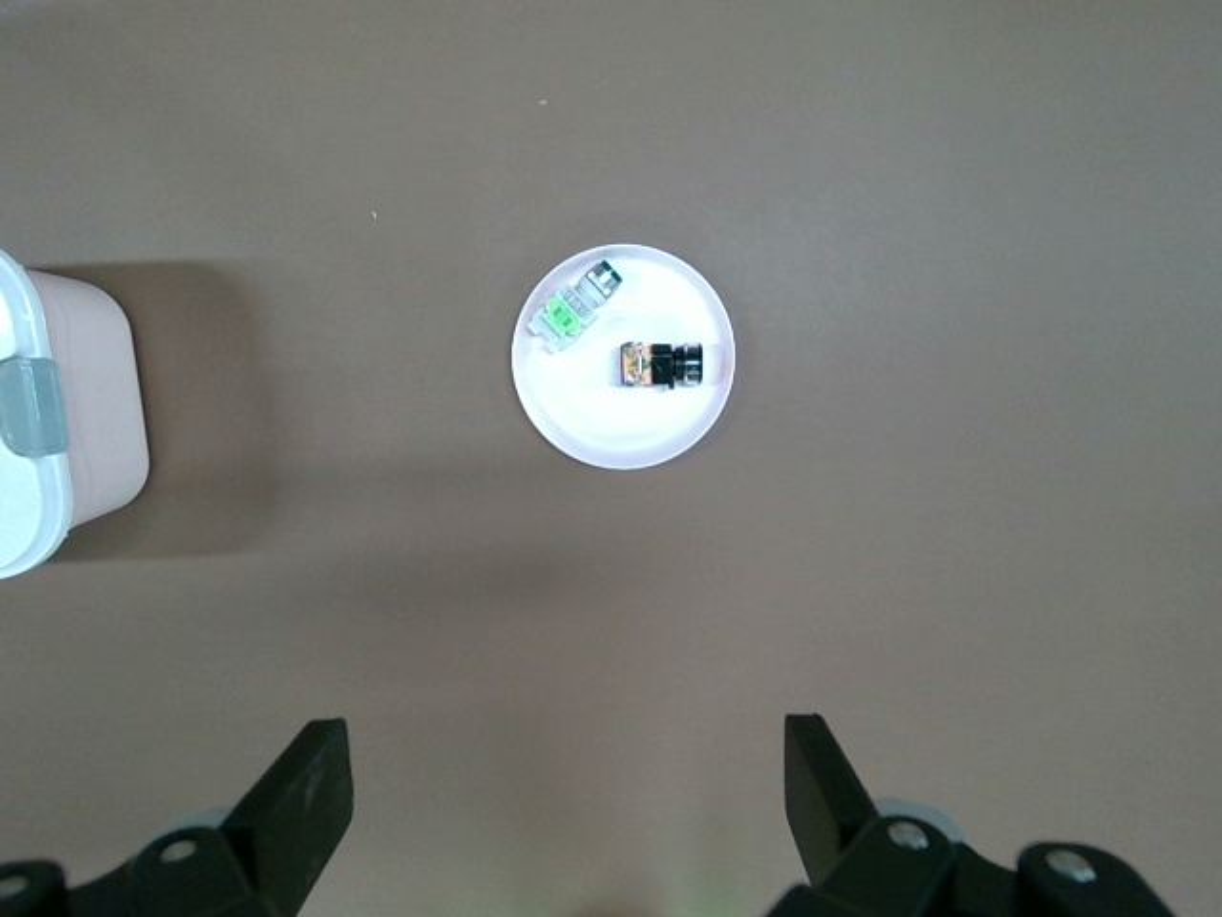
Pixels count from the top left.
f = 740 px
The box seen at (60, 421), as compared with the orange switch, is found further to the left in the image.
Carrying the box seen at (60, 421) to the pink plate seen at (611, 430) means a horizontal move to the right in the frame.
